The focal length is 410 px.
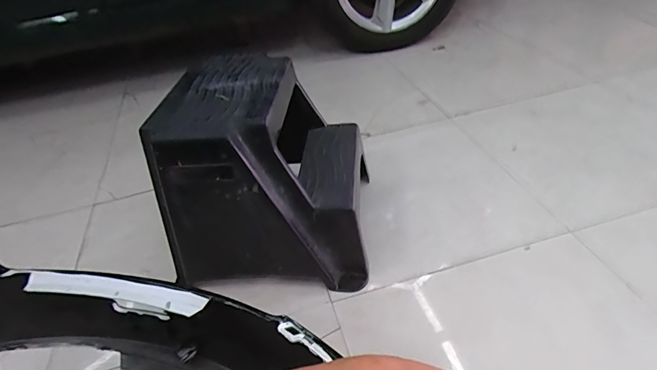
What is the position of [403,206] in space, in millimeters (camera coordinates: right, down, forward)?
(203, 59, 1119)

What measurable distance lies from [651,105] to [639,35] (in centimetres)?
68.4

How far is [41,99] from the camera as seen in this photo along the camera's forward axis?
187.1 centimetres

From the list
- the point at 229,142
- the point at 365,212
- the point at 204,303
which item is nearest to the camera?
the point at 204,303

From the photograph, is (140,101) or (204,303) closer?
(204,303)

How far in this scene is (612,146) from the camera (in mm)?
1209

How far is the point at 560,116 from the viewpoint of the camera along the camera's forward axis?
135.7 centimetres

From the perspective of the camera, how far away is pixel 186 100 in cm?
84.3

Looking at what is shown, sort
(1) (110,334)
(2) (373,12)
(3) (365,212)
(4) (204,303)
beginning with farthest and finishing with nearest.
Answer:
1. (2) (373,12)
2. (3) (365,212)
3. (1) (110,334)
4. (4) (204,303)

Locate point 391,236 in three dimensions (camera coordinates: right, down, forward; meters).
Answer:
(0.160, 0.129, 1.038)

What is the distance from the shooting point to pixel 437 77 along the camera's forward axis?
6.462 feet

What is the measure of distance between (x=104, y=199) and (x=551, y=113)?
1.471m

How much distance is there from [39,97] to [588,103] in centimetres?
224.1

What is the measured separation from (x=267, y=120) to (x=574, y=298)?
72.0 cm

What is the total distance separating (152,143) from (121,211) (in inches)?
25.67

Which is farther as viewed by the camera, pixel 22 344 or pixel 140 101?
pixel 140 101

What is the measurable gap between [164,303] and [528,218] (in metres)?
0.891

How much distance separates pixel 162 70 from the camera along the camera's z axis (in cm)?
201.3

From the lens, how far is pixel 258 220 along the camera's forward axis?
84.0cm

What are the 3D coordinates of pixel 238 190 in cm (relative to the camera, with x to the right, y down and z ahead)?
(-17.3, 1.1, 79.2)

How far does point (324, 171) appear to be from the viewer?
95.0 cm

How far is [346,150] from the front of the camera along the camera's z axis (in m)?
1.002

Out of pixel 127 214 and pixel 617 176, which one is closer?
pixel 617 176
